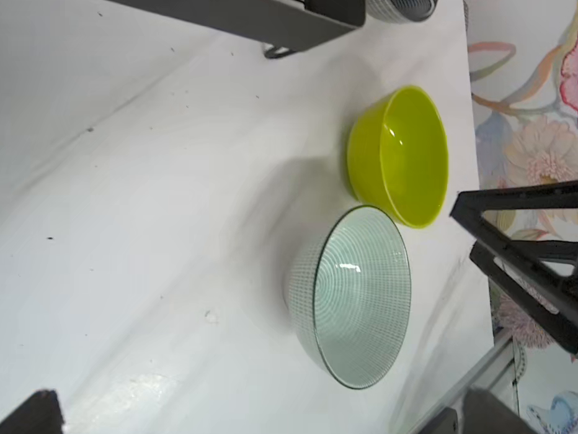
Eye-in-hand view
> So how far away from us is point 154,397 in this picture in inches? Digits only.
9.7
> Point 111,325 — depth in inches? Digits only.
8.9
> What is the distance between point 518,12 and point 15,392, measured point to point in inches? Digits only.
26.7
> What's the distance to point 521,4 from the camera position in inches? Digits only.
22.6
> Give me the depth of point 518,12. [inches] Digits only.
22.8
> Now find how far point 521,4 is from point 182,395. [inches] Digits only.
24.5
> What's the depth of point 15,392 in this frame in inches? Digits only.
7.7
> Give the depth of point 182,395 relative to the camera. [inches] Digits only.
10.2
